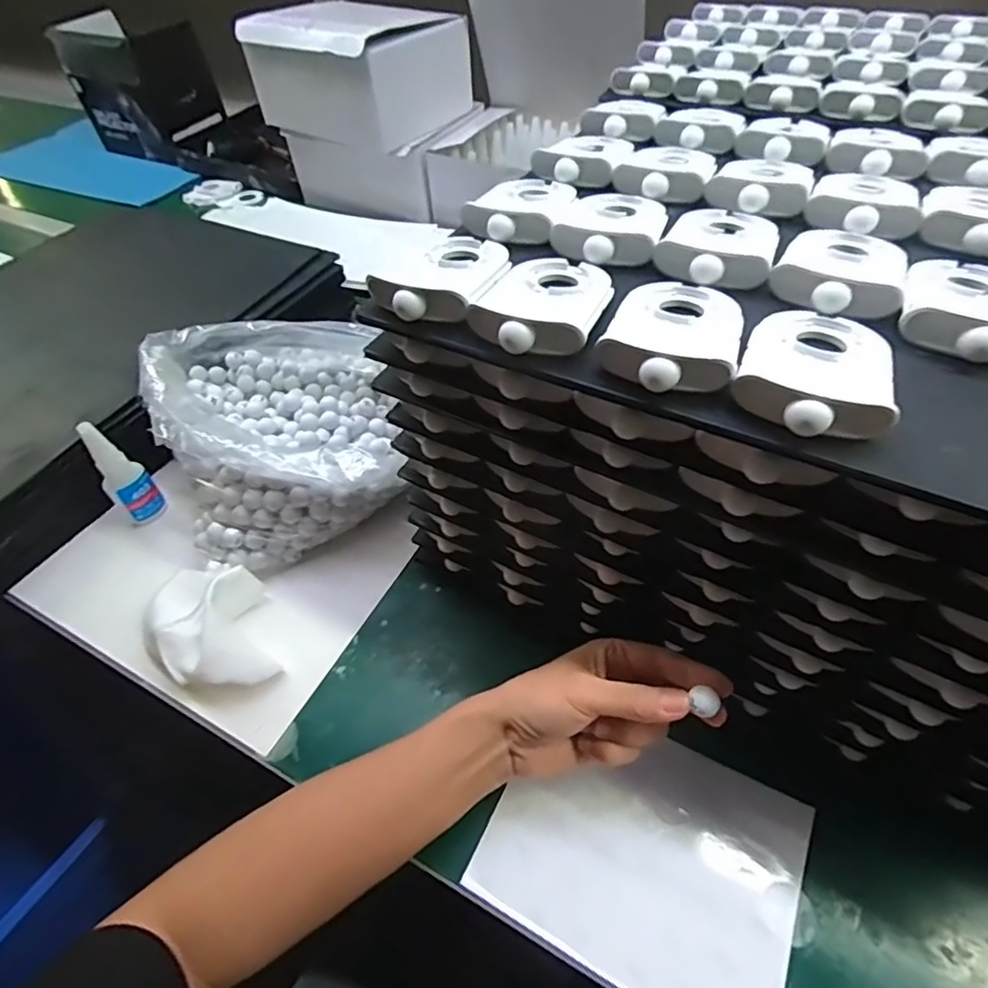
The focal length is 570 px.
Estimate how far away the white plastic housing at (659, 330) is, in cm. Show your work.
Opposite edges: (594, 345), (740, 345)
Real span ≈ 6.7 cm
Span in the image = 740 − 594 = 146 px
Depth = focal length × real span ÷ span in the image = 570 × 6.7 ÷ 146 = 26.2 cm
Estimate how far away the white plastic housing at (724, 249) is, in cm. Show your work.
Opposite edges: (653, 249), (771, 269)
Real span ≈ 6.5 cm
Span in the image = √((771 − 653)² + (269 − 249)²) = 120 px
Depth = focal length × real span ÷ span in the image = 570 × 6.5 ÷ 120 = 30.9 cm
